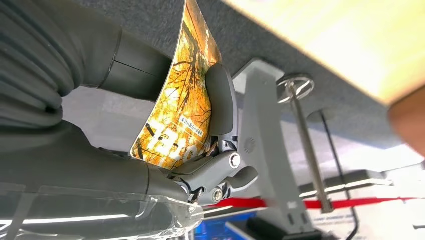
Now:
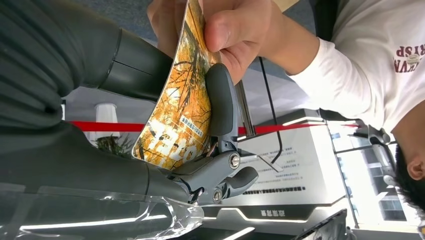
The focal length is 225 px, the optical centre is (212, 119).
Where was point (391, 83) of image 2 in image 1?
out of view
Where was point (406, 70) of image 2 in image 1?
out of view
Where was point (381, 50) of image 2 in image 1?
out of view
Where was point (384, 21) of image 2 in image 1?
out of view
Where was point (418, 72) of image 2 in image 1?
out of view
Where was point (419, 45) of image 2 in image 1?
out of view
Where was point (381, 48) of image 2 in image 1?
out of view
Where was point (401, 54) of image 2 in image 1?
out of view
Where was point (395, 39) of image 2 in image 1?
out of view
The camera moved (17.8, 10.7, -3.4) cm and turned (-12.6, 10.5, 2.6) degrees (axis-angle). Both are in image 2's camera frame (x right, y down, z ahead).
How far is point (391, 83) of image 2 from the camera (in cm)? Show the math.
Same point in image 1: out of view, so can't triangulate
Estimated depth ~ 58.8 cm
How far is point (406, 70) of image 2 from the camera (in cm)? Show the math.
Same point in image 1: out of view, so can't triangulate
Estimated depth ~ 57.1 cm
